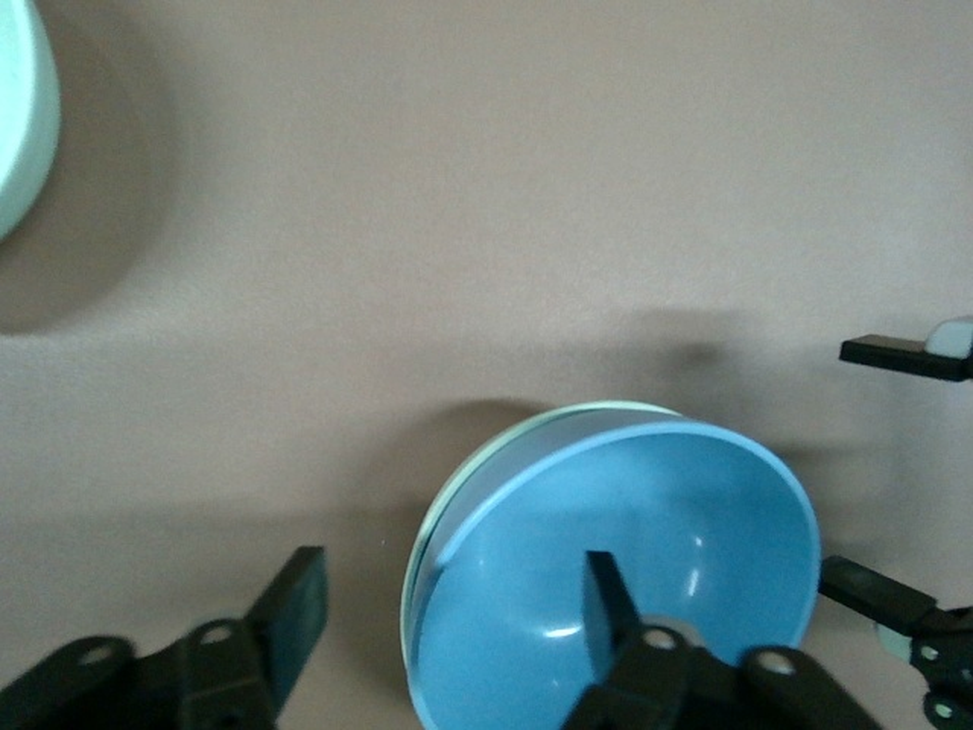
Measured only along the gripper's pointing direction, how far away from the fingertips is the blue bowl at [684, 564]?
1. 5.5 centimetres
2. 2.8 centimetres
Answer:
1. 5.5 centimetres
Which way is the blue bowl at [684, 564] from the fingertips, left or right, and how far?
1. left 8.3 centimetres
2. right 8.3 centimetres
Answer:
2. right 8.3 centimetres
